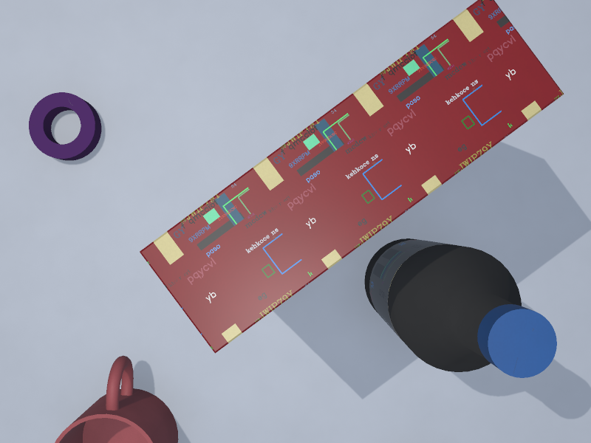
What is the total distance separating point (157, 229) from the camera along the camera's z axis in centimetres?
59.6

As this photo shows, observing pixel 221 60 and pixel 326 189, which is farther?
pixel 221 60

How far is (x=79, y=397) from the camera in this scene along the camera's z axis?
1.957ft

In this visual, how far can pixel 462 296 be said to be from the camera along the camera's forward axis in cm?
36.1

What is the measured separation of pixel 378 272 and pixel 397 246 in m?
0.03

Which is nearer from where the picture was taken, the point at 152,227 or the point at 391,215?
the point at 391,215

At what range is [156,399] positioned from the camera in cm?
59.2

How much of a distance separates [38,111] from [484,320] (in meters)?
0.43

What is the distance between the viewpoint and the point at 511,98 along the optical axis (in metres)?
0.32

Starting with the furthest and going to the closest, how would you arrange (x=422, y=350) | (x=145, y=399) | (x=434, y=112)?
(x=145, y=399), (x=422, y=350), (x=434, y=112)

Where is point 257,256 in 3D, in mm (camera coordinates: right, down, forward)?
(-18, 16, 315)

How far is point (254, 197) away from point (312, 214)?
0.03 meters

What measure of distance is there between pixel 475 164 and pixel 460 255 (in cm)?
21.7

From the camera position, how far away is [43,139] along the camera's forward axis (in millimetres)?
577

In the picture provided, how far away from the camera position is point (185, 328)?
23.48 inches

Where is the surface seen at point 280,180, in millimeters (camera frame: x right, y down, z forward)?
(-7, -19, 315)

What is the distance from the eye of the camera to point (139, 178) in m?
0.60
